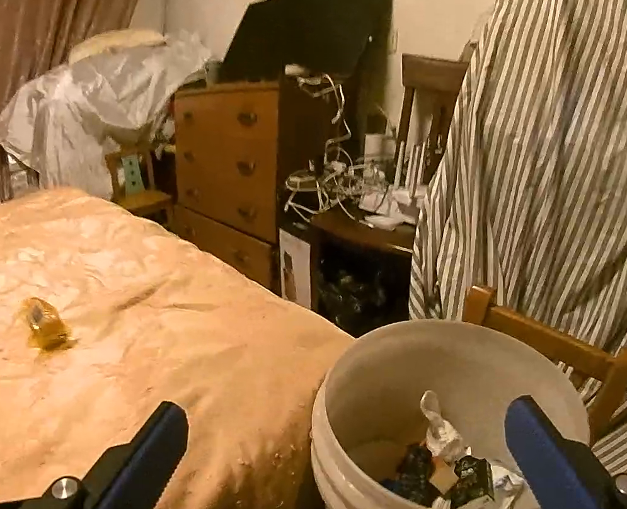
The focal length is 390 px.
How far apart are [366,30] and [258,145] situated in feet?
1.951

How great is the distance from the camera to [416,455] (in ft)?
1.260

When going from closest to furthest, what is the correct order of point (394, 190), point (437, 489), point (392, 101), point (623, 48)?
point (437, 489) → point (623, 48) → point (394, 190) → point (392, 101)

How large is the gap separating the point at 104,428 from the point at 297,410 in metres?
0.183

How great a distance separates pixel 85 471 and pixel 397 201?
102.6 centimetres

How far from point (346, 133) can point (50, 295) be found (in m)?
1.096

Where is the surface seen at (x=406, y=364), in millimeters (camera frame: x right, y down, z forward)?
(101, 120, 404)

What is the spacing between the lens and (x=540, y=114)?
0.656 meters

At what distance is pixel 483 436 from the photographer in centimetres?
40.2

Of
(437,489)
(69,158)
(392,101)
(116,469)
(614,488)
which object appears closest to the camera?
(614,488)

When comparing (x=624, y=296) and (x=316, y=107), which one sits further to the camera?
(x=316, y=107)

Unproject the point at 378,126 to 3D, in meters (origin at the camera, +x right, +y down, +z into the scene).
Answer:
(0.244, -0.505, 1.446)

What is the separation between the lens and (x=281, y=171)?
1.305m

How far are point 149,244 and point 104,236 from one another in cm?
14.1

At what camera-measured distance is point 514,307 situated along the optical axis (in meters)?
0.721

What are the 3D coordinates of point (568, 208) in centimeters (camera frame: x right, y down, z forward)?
(50.4, -10.6, 65.1)

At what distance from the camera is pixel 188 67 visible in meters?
1.891

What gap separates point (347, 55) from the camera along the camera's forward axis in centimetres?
129.7

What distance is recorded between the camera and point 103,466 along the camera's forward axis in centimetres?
7.5

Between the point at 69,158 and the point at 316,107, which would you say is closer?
the point at 316,107

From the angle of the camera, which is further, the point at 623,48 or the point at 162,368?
the point at 623,48

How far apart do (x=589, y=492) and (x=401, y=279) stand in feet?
3.031

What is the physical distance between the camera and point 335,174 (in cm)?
124.6
